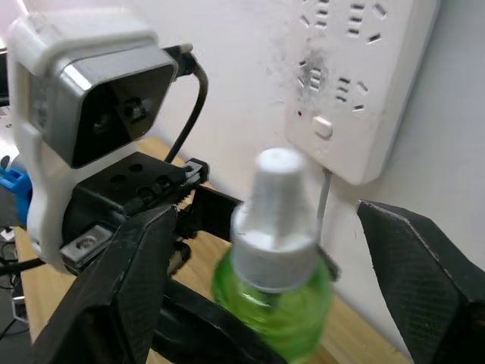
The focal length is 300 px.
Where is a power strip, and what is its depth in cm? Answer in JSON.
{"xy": [358, 52], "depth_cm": 16.5}
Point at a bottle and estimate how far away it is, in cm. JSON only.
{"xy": [271, 280], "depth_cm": 10.5}
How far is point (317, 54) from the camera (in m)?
0.19
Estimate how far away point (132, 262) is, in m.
0.07
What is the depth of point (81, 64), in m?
0.09
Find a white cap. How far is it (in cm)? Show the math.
Position in the image: (273, 227)
Edges: (271, 149), (275, 292)
Apparent size = √((275 - 271)² + (292 - 149)²) = 143 px
Actual size ≈ 5.1 cm
Distance = focal length × actual size / apparent size = 300 × 5.1 / 143 = 10.7 cm
